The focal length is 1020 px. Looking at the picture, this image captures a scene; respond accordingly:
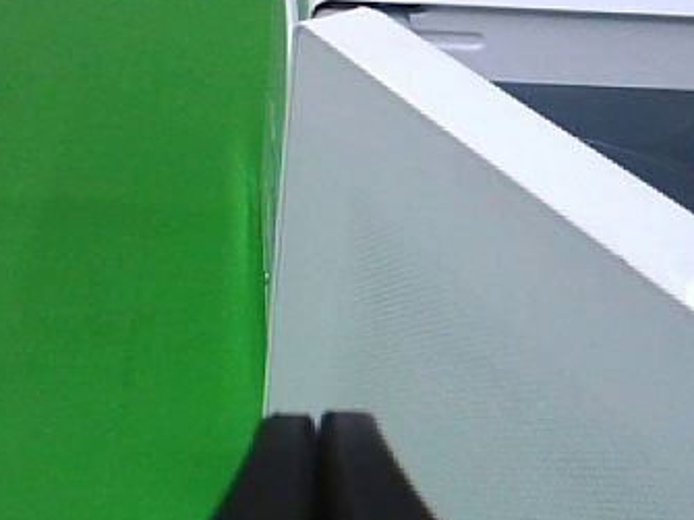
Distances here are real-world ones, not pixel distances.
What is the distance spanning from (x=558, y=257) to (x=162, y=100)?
0.516 metres

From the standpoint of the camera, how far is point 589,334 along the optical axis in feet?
0.784

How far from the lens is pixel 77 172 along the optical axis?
25.07 inches

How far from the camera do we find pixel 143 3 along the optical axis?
82.4 cm

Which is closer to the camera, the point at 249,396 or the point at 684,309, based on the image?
the point at 684,309

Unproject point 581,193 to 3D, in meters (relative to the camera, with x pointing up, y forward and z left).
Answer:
(0.016, 0.242, -0.055)

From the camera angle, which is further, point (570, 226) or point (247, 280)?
point (247, 280)

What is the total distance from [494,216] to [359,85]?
5.9 cm

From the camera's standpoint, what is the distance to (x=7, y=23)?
30.74 inches

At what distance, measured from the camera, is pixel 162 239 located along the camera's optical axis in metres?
0.591

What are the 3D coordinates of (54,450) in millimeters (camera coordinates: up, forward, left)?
(-87, 468, 134)

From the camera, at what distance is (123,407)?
491 mm

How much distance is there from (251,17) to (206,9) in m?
0.039

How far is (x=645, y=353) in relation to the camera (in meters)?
0.227

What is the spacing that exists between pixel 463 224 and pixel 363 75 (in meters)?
0.052

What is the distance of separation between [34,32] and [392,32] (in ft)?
1.810

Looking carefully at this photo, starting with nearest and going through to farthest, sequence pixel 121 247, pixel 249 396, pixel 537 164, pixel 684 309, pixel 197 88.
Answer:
pixel 684 309 → pixel 537 164 → pixel 249 396 → pixel 121 247 → pixel 197 88

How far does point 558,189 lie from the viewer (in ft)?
0.796

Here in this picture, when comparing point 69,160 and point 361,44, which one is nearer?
point 361,44

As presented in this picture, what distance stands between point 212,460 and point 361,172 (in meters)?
0.219

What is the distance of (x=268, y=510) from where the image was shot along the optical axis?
94 mm

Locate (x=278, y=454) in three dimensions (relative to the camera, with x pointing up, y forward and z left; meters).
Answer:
(-0.020, 0.105, 0.007)

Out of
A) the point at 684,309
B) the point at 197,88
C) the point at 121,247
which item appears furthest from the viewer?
the point at 197,88
